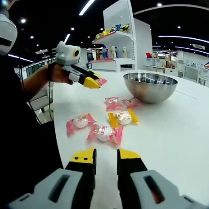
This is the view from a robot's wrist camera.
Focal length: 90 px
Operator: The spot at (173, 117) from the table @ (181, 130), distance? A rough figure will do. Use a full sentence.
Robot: Taking depth into account, the spot at (173, 117) and the table @ (181, 130) are 6 centimetres apart.
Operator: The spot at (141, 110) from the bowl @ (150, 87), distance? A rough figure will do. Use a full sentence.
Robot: Taking depth into account, the spot at (141, 110) and the bowl @ (150, 87) are 8 centimetres apart.
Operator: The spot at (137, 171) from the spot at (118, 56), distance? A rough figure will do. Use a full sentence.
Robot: Taking depth into account, the spot at (137, 171) and the spot at (118, 56) are 146 centimetres apart.
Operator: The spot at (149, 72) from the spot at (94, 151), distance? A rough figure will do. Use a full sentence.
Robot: Taking depth into account, the spot at (149, 72) and the spot at (94, 151) are 117 centimetres apart.
